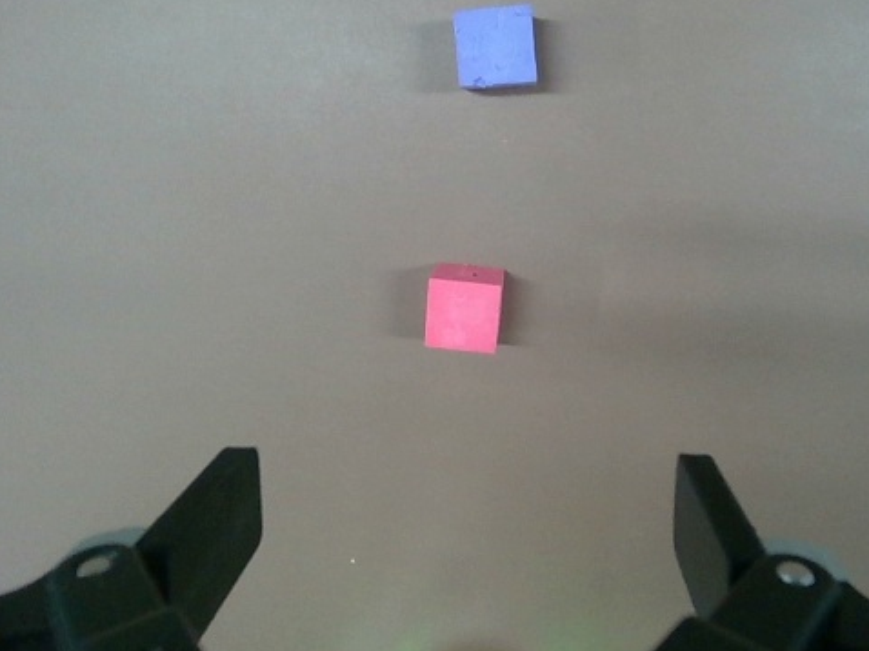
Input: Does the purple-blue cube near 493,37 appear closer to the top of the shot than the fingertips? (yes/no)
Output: Yes.
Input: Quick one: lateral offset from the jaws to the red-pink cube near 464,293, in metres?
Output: Roughly 0.030 metres left.
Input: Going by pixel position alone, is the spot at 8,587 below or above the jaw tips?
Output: In the image, the spot at 8,587 is below the jaw tips.
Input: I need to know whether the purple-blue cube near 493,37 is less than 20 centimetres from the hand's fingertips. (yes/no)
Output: No.
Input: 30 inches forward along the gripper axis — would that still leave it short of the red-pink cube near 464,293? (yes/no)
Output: No.
